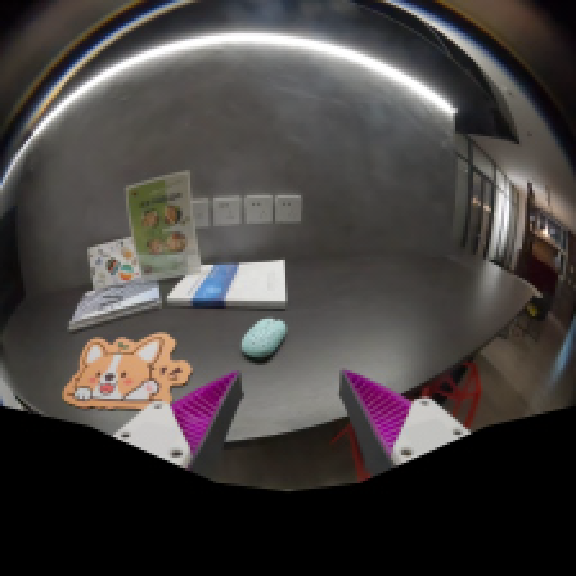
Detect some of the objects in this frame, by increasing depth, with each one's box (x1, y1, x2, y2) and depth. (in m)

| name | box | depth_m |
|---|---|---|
| orange corgi mouse pad | [62, 332, 193, 409] | 0.288 |
| light blue computer mouse | [242, 319, 288, 360] | 0.376 |
| gray notebook | [69, 280, 162, 332] | 0.441 |
| white patterned card | [87, 237, 141, 291] | 0.581 |
| white wall socket | [193, 198, 211, 229] | 0.646 |
| white wall socket | [213, 195, 242, 226] | 0.671 |
| white wall socket | [244, 195, 273, 224] | 0.701 |
| white wall socket | [275, 195, 301, 224] | 0.721 |

